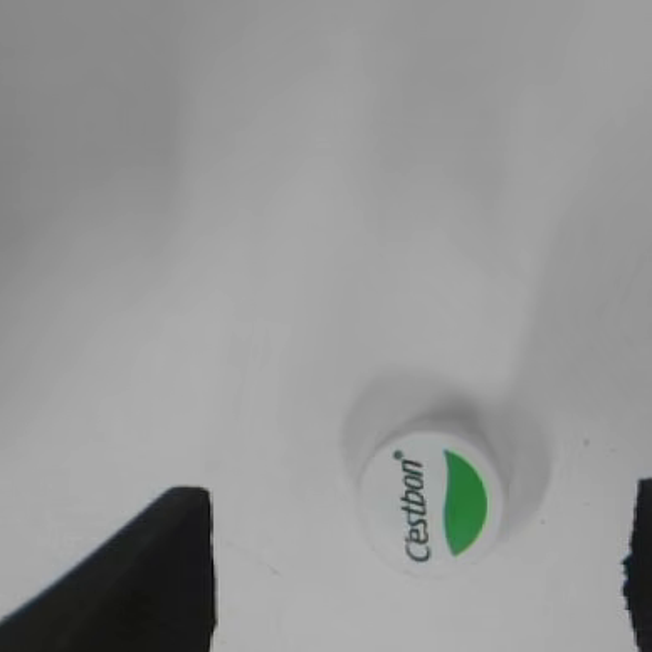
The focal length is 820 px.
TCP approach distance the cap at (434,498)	4 centimeters
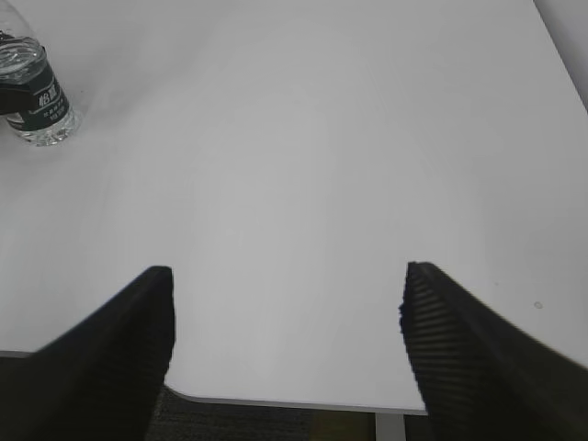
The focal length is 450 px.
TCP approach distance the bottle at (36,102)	31 centimeters
